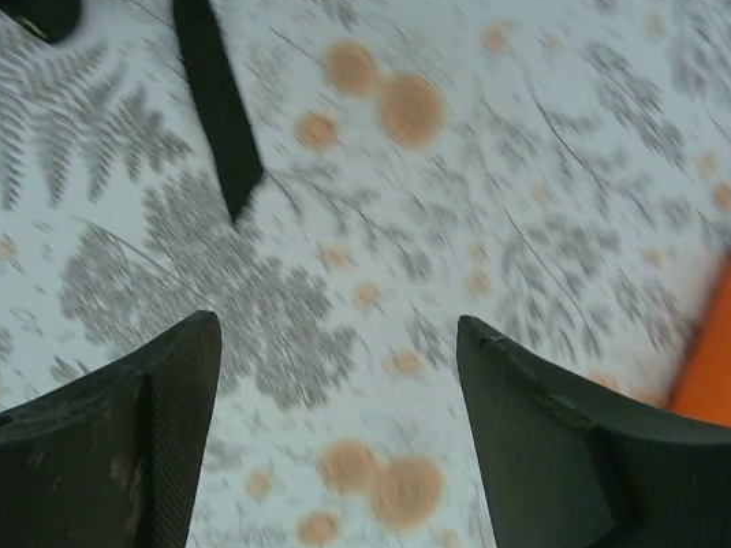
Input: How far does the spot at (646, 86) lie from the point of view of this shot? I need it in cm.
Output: Close to 34.7cm.
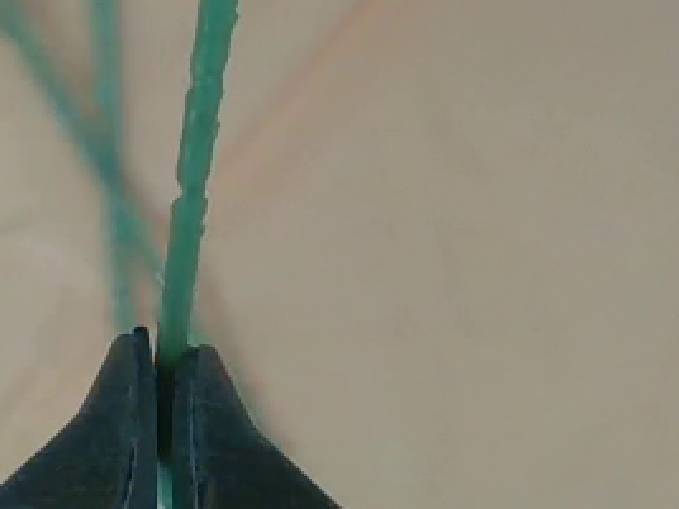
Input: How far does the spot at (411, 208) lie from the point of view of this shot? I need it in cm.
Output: Close to 27.3cm.
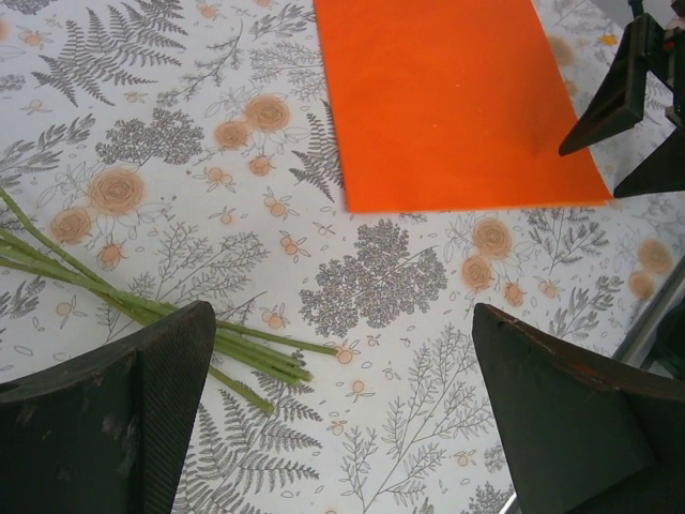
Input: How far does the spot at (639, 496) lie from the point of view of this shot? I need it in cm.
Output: Close to 6.7cm.
